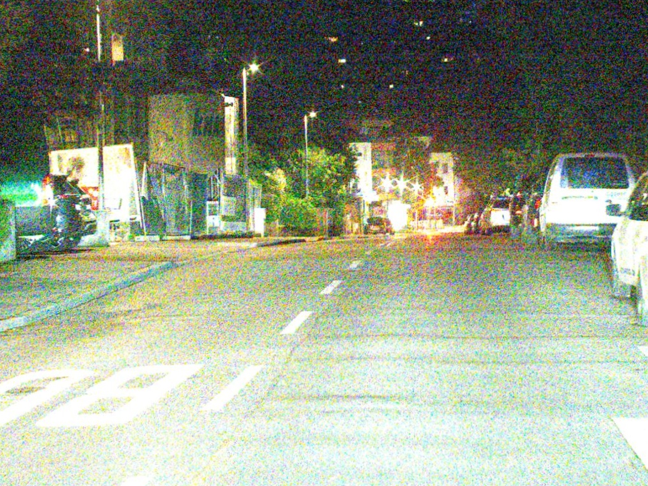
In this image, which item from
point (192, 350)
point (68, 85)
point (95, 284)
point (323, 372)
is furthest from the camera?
point (68, 85)

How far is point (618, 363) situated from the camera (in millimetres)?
15782

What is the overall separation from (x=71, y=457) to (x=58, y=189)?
26626mm

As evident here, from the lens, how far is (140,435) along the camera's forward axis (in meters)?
12.1

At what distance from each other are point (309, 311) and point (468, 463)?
11.5 meters

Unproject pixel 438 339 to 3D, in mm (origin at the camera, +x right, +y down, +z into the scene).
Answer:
(958, 804, 17943)

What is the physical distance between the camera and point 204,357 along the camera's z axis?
17.2 metres

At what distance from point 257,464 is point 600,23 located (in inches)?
1930

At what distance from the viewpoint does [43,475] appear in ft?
34.6

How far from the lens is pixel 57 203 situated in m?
37.8

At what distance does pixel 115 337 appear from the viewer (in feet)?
64.0

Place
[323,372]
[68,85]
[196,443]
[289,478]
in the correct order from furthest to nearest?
[68,85] → [323,372] → [196,443] → [289,478]

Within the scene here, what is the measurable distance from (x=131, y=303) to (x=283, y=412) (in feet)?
40.0

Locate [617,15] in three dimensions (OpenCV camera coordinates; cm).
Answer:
(682, -527, 4953)

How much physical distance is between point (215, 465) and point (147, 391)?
157 inches

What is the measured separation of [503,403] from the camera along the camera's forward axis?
13316 mm

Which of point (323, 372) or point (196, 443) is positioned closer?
point (196, 443)

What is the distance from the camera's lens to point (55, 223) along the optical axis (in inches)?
1486

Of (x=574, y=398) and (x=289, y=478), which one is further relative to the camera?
(x=574, y=398)

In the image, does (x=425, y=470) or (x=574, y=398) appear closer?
(x=425, y=470)

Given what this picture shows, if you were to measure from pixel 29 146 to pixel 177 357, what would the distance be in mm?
18998

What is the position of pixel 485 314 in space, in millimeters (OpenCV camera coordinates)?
(1559, 687, 20722)

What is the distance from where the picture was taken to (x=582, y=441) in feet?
37.0
